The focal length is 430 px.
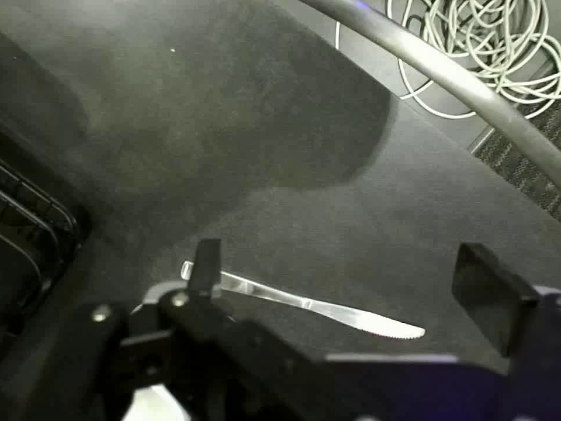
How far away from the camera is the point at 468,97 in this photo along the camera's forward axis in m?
0.408

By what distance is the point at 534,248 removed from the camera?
355 mm

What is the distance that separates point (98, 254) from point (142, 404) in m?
0.134

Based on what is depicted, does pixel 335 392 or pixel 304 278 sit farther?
pixel 304 278

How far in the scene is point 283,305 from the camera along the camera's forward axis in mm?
383

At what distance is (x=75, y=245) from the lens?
32.7 cm

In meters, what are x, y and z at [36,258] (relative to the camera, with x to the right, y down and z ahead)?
(-0.145, 0.029, 0.248)

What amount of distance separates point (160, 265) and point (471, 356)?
0.943 ft

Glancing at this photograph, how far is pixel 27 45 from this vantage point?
0.328m

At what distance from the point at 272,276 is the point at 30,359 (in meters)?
0.263

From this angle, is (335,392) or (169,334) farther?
(169,334)

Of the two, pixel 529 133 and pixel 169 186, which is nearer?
pixel 169 186

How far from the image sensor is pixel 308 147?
0.342m

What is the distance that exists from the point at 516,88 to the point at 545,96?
3.03 inches

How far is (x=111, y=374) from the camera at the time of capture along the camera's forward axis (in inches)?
3.51

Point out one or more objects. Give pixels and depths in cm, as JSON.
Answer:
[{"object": "silver table knife", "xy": [307, 303], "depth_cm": 38.1}]

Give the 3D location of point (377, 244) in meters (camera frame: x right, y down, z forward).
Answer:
(0.080, 0.029, 0.362)

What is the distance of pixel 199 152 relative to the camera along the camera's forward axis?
34.7cm
